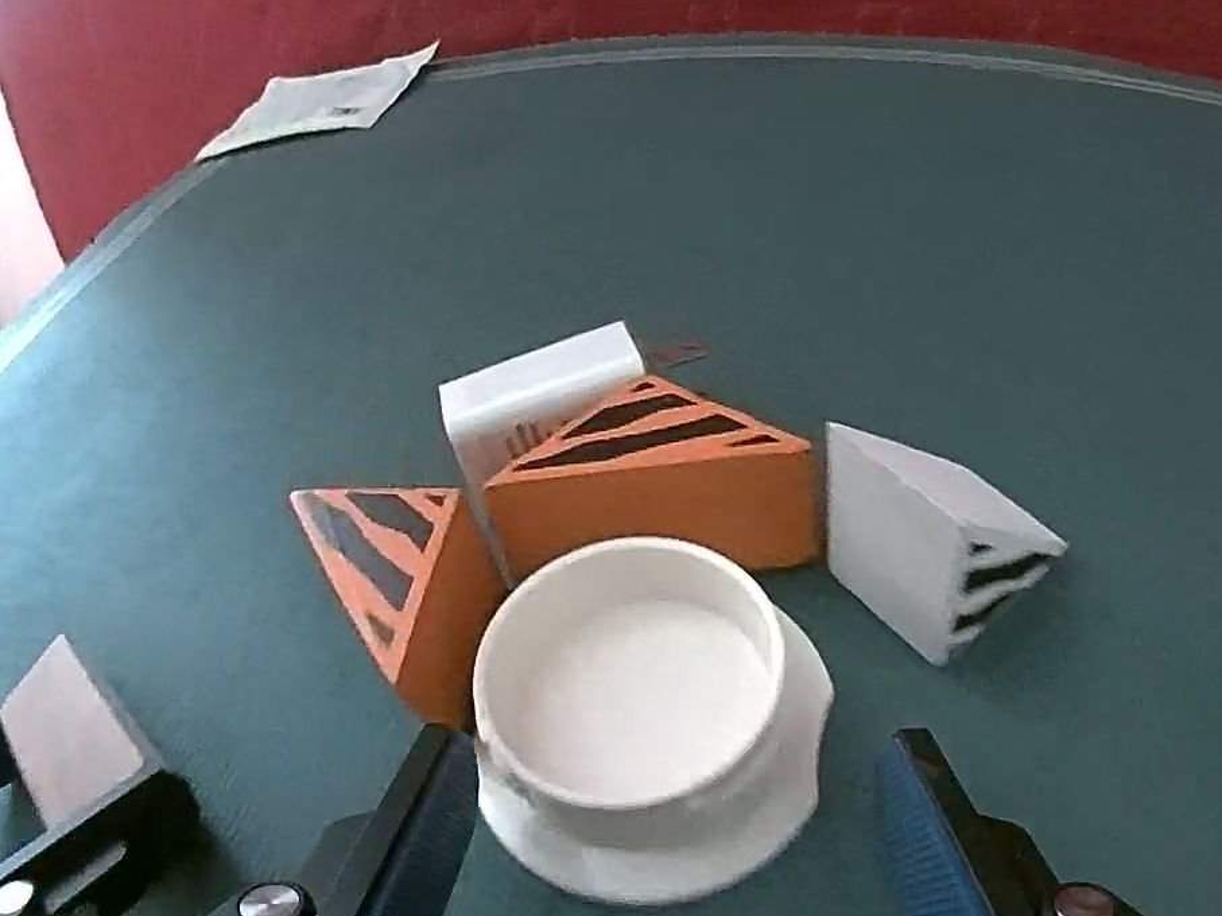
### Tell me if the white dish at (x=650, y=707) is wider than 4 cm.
Yes

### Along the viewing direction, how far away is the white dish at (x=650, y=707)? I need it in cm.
13.2

